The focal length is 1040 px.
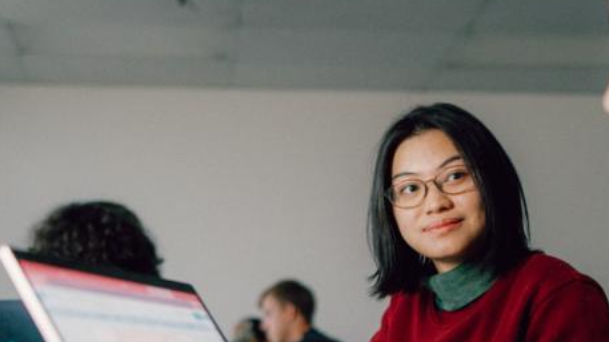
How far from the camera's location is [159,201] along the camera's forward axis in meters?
6.39

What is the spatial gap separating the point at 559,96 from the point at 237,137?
2050 mm

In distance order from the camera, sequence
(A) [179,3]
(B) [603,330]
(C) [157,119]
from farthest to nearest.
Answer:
(C) [157,119]
(A) [179,3]
(B) [603,330]

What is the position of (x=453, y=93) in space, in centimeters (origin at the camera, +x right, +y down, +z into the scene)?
(93, -48, 658)

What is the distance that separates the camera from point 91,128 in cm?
642

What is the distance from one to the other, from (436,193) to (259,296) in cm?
475

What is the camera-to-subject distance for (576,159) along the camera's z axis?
6.64 metres

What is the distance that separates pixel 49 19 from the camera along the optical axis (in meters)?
5.25

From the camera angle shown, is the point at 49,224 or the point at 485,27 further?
the point at 485,27

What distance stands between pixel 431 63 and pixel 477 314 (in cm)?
454

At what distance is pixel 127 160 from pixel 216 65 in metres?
0.87

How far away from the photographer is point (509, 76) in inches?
247

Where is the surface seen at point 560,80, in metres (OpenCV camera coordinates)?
(1.54, -0.54, 6.37)

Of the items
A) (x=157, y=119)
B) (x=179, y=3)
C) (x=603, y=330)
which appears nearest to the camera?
(x=603, y=330)

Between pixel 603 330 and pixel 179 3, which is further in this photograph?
pixel 179 3

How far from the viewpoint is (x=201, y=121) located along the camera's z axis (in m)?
6.48

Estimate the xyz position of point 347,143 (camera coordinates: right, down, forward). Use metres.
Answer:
(0.27, -0.17, 6.55)

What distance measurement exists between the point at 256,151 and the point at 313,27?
131 cm

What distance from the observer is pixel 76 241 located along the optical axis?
229cm

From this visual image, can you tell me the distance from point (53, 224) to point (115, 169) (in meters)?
4.10

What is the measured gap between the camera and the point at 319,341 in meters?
3.45

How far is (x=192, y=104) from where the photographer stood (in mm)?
6497

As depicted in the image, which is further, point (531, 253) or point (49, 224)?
point (49, 224)
